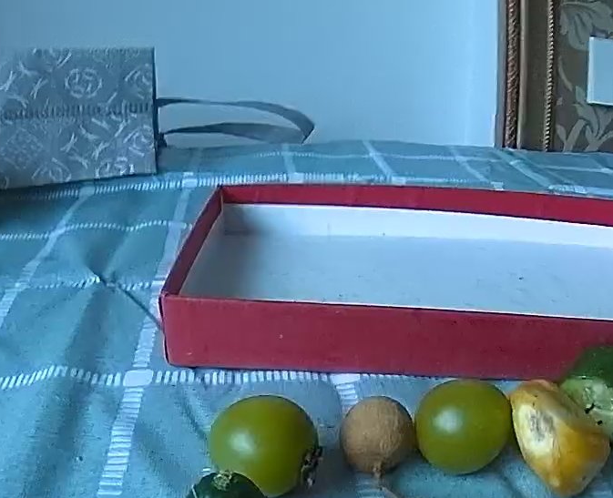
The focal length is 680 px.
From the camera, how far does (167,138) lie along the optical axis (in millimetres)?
716

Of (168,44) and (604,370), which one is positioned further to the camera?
(168,44)

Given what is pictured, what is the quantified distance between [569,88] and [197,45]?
0.480 meters

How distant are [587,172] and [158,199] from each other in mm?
453

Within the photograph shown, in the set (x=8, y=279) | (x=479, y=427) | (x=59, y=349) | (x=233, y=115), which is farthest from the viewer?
(x=233, y=115)

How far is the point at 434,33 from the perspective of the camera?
33.97 inches

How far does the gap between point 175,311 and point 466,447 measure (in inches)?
5.23

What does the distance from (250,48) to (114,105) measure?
1.022ft

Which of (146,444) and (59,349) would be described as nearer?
(146,444)

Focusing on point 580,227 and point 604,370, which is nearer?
point 604,370

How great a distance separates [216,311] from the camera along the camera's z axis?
28.1 centimetres

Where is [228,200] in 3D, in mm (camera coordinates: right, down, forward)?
(-52, -33, 456)

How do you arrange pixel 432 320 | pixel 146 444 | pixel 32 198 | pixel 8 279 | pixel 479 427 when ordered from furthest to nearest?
pixel 32 198
pixel 8 279
pixel 432 320
pixel 146 444
pixel 479 427

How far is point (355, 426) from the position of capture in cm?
22.9

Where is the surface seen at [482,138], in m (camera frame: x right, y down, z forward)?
(0.232, -0.150, 0.873)

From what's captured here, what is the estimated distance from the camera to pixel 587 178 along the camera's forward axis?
660 millimetres

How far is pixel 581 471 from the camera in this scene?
207mm

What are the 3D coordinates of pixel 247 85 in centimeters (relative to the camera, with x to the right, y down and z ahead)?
(-7.1, -21.3, 86.4)

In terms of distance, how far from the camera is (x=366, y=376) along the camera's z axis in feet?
0.960

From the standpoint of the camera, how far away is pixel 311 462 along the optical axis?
0.211 meters

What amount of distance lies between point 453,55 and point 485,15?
7.3 centimetres

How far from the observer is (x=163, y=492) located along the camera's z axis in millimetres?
218

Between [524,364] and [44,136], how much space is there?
0.453 m
